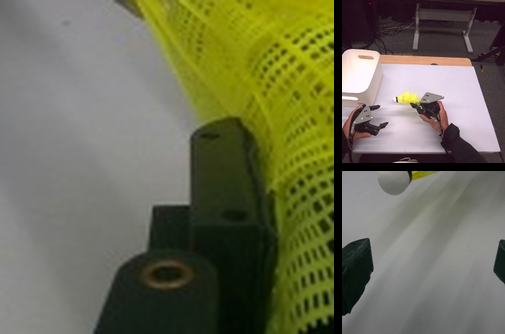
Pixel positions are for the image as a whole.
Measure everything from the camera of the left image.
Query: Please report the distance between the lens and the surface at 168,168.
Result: 19.9 centimetres
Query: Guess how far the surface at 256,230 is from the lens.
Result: 8.1 centimetres
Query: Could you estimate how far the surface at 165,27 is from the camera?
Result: 16.1 centimetres
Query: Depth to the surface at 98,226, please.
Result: 18.6 centimetres
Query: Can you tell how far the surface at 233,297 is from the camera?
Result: 8.4 centimetres
